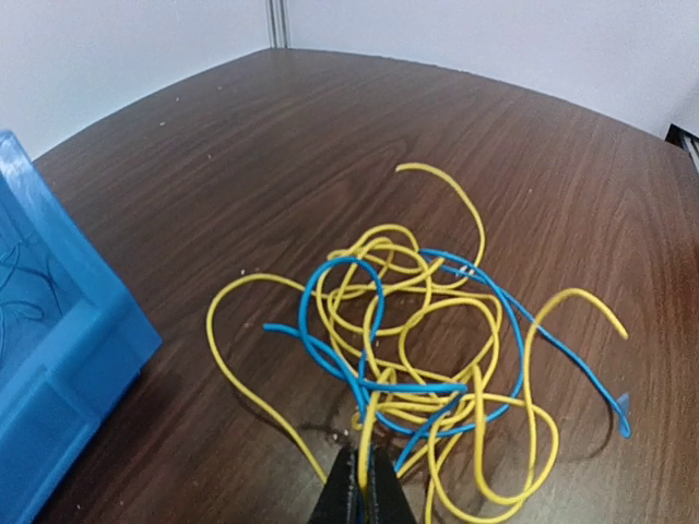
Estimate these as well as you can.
Compute the depth of the spot at 315,163 in camera coordinates. In m, please. Tell me briefly. -> Looks like 0.261 meters.
Could you estimate how much farther the spot at 433,104 is from the camera than the spot at 405,421, in m? Tell me briefly. -> 0.217 meters more distance.
What distance separates the spot at 627,406 from the camera, in m? Tell me briefly. -> Close to 0.124 meters.
Give me the depth of the spot at 557,243. In m, please. Tell me briefly. -> Its depth is about 0.196 meters.
